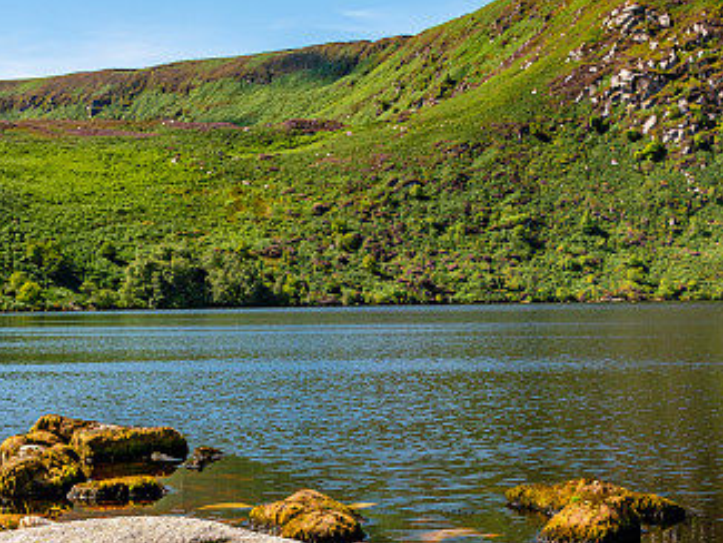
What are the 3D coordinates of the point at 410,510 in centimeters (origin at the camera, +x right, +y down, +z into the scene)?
(134, 660, 2644)

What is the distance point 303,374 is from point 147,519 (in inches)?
2161

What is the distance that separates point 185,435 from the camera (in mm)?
40889

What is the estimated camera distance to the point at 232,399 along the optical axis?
51992 millimetres

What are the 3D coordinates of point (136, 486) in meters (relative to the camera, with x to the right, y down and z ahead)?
(-6.75, 6.52, 29.22)

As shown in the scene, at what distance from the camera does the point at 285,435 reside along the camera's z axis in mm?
40371

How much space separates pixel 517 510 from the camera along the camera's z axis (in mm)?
25773

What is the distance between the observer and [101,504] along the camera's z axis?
28164mm

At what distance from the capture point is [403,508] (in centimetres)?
2677

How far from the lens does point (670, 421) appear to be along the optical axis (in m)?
40.9

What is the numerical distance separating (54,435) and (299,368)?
1271 inches

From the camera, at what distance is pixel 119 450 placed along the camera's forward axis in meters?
35.0

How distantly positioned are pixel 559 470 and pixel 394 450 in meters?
7.16

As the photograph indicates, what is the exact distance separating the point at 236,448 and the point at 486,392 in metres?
19.4

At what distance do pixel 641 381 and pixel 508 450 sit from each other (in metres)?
22.7

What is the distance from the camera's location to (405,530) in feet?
79.2

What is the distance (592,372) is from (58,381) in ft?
109

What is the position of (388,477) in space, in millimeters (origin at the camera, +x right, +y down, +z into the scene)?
(872, 6733, 31405)
